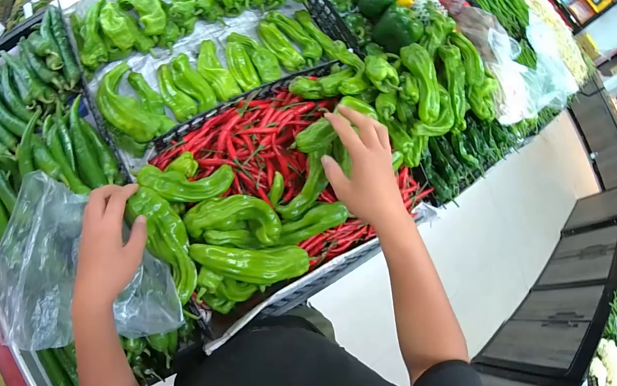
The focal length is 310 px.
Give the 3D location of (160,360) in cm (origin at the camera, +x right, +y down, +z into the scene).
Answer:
(-25.7, 29.1, 45.0)

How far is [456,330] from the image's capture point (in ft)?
1.13

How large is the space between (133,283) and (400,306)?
0.37 metres

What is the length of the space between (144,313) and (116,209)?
0.16 m

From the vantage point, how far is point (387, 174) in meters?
0.39

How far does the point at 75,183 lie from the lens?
34.7 cm

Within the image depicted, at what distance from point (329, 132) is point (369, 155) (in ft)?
0.29

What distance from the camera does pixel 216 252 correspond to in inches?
15.81

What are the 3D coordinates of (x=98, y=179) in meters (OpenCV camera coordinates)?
(-0.299, -0.030, 0.380)

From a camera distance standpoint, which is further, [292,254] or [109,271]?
[292,254]

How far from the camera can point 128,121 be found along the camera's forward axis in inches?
16.72

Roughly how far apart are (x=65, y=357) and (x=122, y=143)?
372 millimetres

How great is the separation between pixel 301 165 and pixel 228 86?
0.671 feet

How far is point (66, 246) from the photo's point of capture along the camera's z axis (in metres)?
0.33

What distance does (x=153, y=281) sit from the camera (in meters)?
0.38

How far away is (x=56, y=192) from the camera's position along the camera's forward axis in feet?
0.92

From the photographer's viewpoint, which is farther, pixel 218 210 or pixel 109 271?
pixel 218 210

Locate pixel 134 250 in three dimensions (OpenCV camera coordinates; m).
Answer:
(-0.198, 0.061, 0.313)

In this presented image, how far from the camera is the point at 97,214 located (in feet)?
0.99

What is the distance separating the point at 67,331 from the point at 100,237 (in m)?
0.15
